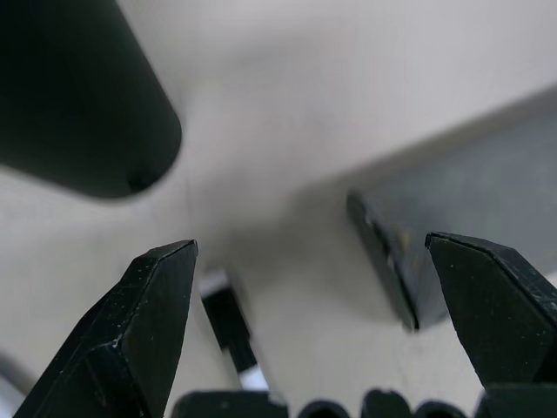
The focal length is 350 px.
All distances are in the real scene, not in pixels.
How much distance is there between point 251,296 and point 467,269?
8.8cm

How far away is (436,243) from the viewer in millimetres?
102

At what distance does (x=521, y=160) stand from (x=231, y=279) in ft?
0.429

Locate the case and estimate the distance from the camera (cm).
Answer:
(473, 223), 13.4 cm

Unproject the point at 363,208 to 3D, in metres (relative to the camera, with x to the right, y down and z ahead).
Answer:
(0.033, -0.001, 0.135)

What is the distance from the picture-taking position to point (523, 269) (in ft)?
0.234

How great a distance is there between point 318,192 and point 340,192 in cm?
1.0

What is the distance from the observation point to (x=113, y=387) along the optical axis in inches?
2.39

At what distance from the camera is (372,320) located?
144mm

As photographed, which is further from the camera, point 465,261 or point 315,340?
point 315,340

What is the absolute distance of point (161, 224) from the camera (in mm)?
155

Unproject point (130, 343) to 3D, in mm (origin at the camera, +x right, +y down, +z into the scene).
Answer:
(-27, 24, 61)

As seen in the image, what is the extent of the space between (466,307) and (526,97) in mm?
130

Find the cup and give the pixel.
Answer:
(78, 96)

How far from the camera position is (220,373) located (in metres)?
0.139

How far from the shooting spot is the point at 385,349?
14.2cm

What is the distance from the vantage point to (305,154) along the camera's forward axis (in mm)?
161
